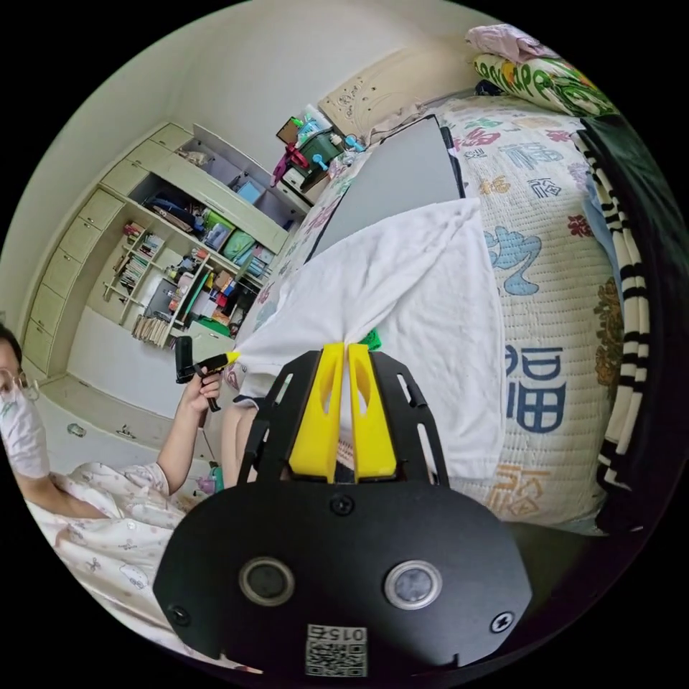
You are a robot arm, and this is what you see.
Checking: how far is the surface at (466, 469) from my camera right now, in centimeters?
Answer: 18.5 cm
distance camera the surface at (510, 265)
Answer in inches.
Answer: 9.5 in
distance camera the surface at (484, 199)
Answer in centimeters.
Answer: 30.6 cm
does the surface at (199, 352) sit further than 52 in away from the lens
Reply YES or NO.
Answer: YES
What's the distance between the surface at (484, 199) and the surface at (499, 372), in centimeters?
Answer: 39.7 cm
